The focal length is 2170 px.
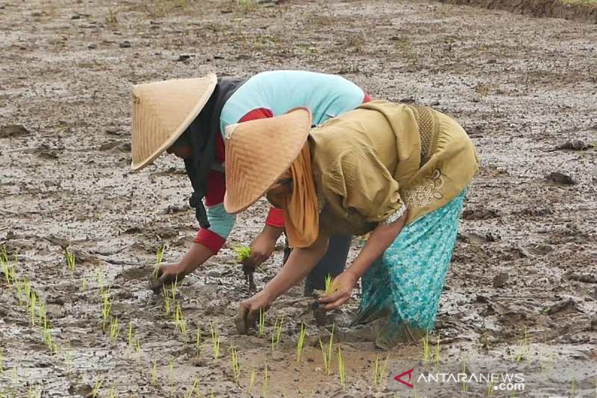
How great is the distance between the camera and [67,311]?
378 inches

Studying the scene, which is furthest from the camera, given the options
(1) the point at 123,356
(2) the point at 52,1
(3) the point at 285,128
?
(2) the point at 52,1

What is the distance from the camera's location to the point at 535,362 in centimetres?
791

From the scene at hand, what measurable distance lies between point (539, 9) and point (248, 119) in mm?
16602

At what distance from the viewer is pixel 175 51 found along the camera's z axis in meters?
22.7

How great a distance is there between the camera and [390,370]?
7980 millimetres

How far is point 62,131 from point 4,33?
9417 mm

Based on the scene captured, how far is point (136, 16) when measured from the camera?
1104 inches

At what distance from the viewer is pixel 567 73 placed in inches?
727

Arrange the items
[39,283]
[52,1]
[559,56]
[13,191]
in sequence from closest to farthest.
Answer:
[39,283], [13,191], [559,56], [52,1]

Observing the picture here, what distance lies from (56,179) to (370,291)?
5516mm

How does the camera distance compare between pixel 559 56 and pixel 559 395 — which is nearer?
pixel 559 395

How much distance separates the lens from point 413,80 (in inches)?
739

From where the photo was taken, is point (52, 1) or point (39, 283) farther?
point (52, 1)

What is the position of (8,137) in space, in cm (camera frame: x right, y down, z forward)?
(-212, -45, 1587)

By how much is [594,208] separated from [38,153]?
182 inches

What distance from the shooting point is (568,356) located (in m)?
7.99

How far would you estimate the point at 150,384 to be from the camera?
7977mm

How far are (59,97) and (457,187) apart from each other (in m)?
10.9

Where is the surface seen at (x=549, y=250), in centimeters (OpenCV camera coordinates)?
(122, 25, 1057)

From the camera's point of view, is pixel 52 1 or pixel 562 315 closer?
pixel 562 315

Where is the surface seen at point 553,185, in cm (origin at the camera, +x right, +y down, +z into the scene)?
(149, -8, 1271)

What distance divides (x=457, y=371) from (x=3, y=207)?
5.41 metres
